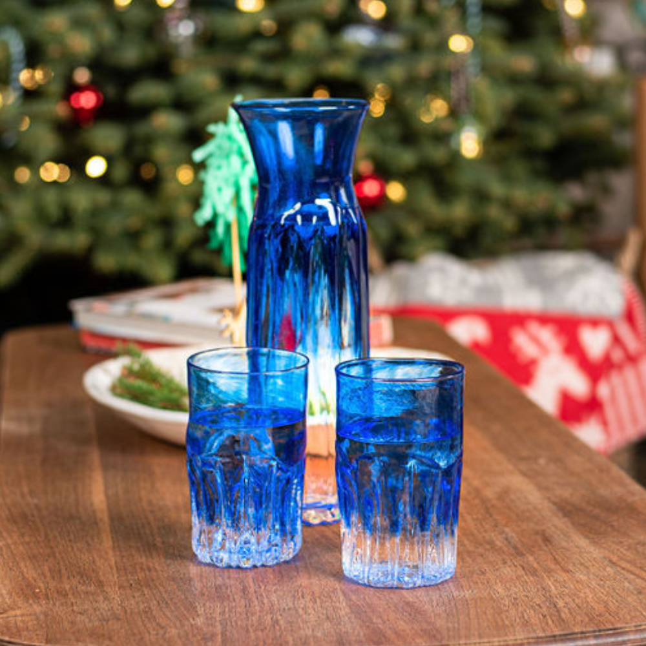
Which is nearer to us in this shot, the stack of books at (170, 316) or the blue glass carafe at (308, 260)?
the blue glass carafe
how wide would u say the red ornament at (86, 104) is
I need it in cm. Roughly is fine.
6 cm
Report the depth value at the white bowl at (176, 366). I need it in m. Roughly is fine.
1.27 m
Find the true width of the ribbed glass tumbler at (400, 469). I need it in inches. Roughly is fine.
3 in
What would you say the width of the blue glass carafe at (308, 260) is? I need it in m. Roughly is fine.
0.07 m
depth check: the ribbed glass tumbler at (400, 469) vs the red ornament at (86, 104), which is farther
the red ornament
